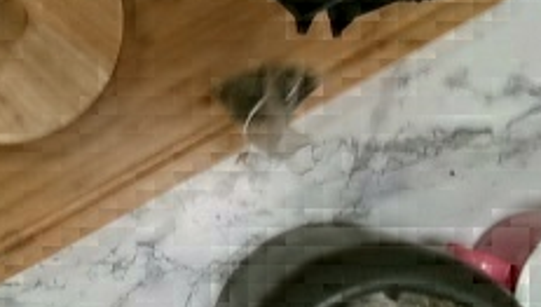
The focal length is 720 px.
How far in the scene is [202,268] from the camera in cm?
46.6

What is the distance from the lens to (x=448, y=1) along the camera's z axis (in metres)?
0.48

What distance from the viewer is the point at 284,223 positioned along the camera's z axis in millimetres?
473

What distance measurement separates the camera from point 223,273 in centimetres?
46.8

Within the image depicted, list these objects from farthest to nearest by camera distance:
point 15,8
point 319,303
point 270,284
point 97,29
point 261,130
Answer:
1. point 261,130
2. point 97,29
3. point 15,8
4. point 270,284
5. point 319,303

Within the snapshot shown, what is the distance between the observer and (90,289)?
45.6cm

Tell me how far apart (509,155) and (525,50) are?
70 millimetres

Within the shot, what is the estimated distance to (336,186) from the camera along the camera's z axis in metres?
0.48

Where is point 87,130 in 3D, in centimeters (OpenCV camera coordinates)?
(-11.3, -1.5, 44.0)

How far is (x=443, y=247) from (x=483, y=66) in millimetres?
121

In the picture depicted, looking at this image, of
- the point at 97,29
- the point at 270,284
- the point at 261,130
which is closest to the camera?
the point at 270,284

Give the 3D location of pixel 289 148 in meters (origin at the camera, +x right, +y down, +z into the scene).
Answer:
(0.012, -0.003, 0.473)

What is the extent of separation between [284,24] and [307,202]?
0.379 ft

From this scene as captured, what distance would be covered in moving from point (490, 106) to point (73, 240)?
28.2 centimetres

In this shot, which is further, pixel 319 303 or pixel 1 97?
pixel 1 97

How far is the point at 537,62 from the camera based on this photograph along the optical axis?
0.50 m

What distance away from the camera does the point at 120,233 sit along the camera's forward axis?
45.9 centimetres

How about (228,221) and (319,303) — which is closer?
(319,303)

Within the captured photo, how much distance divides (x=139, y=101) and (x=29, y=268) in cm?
12.8

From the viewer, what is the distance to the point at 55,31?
0.41 metres

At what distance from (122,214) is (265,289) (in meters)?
0.13

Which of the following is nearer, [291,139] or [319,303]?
[319,303]

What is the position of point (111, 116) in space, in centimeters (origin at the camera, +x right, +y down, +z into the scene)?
(-9.9, -2.3, 44.2)
